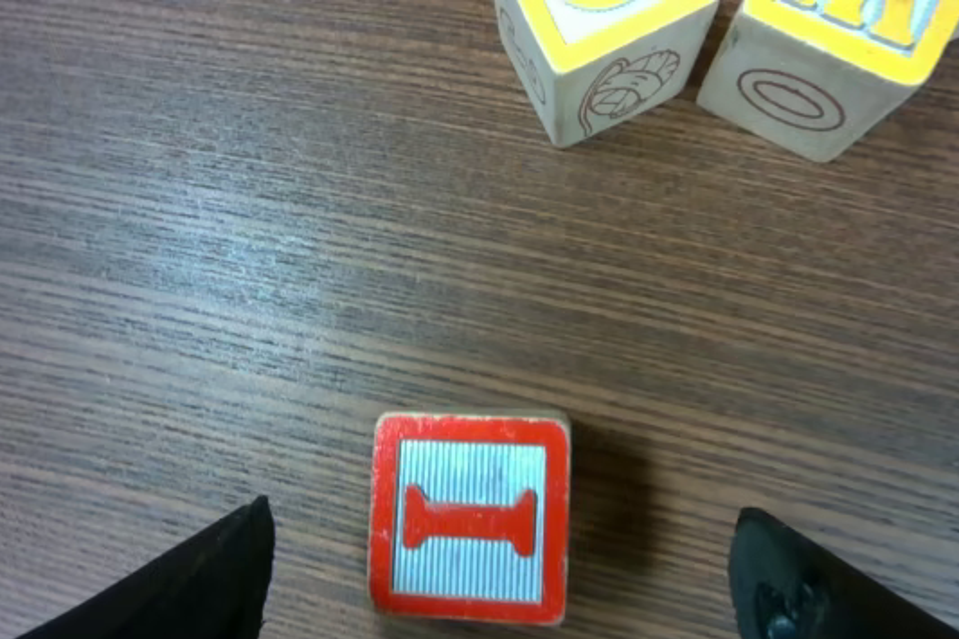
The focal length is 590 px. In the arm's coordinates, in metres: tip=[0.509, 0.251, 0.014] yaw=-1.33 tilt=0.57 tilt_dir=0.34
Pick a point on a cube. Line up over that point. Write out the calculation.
Cube: pixel (468, 468)
Spot straight below the gripper: (500, 536)
Error right in the picture ≈ -0.004 m
Error up in the picture ≈ 0.012 m
Picture right, in the arm's axes = (cos(yaw), sin(yaw)) = (cos(-1.33), sin(-1.33)) = (0.238, -0.971)
Picture up, in the arm's axes = (-sin(yaw), cos(yaw)) = (0.971, 0.238)
Move = error right · picture right + error up · picture up = -0.004 · (0.238, -0.971) + 0.012 · (0.971, 0.238) = (0.011, 0.007) m
New position = tip + move = (0.509, 0.251) + (0.011, 0.007) = (0.520, 0.258) m
Distance to move = √(0.011² + 0.007²) = 0.013 m
Already lined up (within 0.02 m)? 0.013 < 0.02, so yes
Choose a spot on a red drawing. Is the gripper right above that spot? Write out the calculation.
Red drawing: pixel (781, 96)
Spot straight below the gripper: (500, 536)
Error right in the picture ≈ 0.049 m
Error up in the picture ≈ 0.075 m
Picture right, in the arm's axes = (cos(yaw), sin(yaw)) = (cos(-1.33), sin(-1.33)) = (0.238, -0.971)
Picture up, in the arm's axes = (-sin(yaw), cos(yaw)) = (0.971, 0.238)
Move = error right · picture right + error up · picture up = 0.049 · (0.238, -0.971) + 0.075 · (0.971, 0.238) = (0.084, -0.030) m
New position = tip + move = (0.509, 0.251) + (0.084, -0.030) = (0.593, 0.221) m
Distance to move = √(0.084² + (-0.030)²) = 0.089 m
Lined up (within 0.02 m)? 0.089 ≥ 0.02, so no
